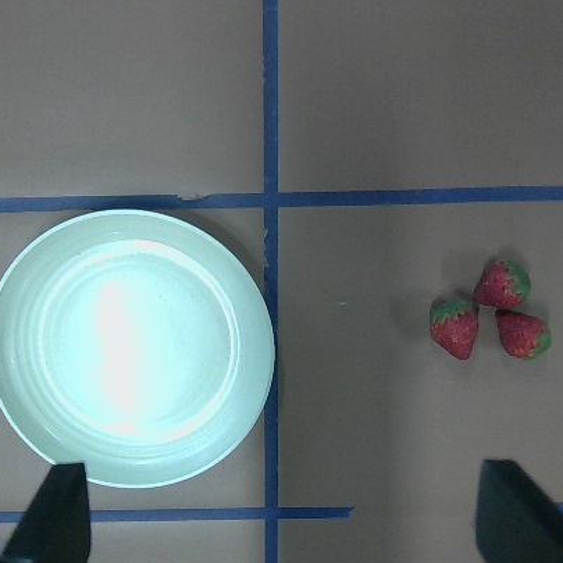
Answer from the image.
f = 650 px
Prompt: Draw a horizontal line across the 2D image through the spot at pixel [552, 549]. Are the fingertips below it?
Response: no

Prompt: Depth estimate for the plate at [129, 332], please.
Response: roughly 46.2 cm

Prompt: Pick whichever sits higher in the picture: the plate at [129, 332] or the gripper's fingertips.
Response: the plate at [129, 332]

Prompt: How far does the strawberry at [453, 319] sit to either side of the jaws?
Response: right: 12.9 cm

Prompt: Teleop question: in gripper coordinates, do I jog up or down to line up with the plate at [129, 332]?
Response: down

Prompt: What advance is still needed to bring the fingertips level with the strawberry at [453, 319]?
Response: roughly 28.4 cm

